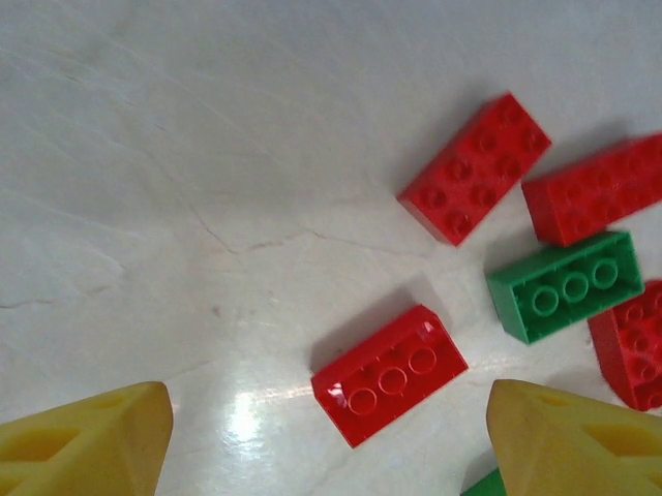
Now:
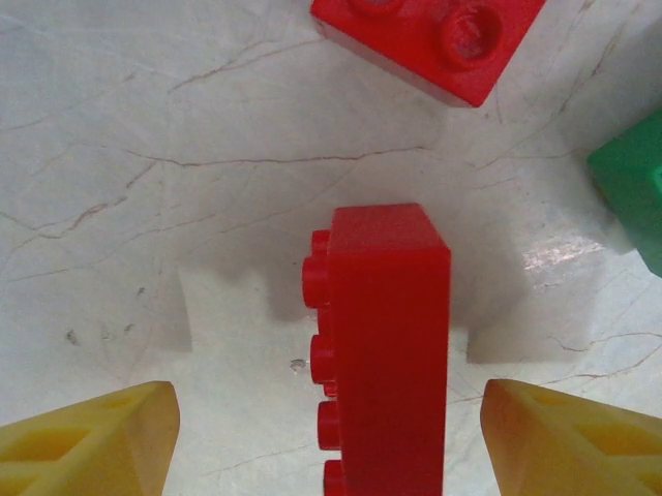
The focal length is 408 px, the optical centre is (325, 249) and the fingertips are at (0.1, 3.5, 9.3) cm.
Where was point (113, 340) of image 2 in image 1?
[241, 318]
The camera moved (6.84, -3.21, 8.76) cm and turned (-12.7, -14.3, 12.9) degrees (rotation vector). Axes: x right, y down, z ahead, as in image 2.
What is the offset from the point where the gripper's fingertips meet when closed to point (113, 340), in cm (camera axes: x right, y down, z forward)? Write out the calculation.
Match in image 1: (241, 318)
Lens distortion: small
With the camera's turn undone = (241, 318) rotated by (12.7, 14.3, -12.9) degrees = (351, 232)
Shift in x = 351 - 113 = 238 px
Pixels from centre = 351 - 325 = 26 px
Depth = (focal length · move right - pixels from centre · move ahead) / shift = (408 · 6.84 - 26 · 8.76) / 238 = (2790.72 - 227.76) / 238 = 2562.96 / 238 = 10.8 cm
Right of the camera = (x - centre x) · depth / focal length = (113 - 325) · 10.8 / 408 = -5.6 cm
Down from the camera = (y - centre y) · depth / focal length = (340 - 249) · 10.8 / 408 = 2.4 cm
Offset = (right, down, depth) - fingertips = (-5.6, 2.4, 10.8) - (0.1, 3.5, 9.3) = (-5.7, -1.1, 1.5) cm
If I closed now, would that point be between the fingertips? no
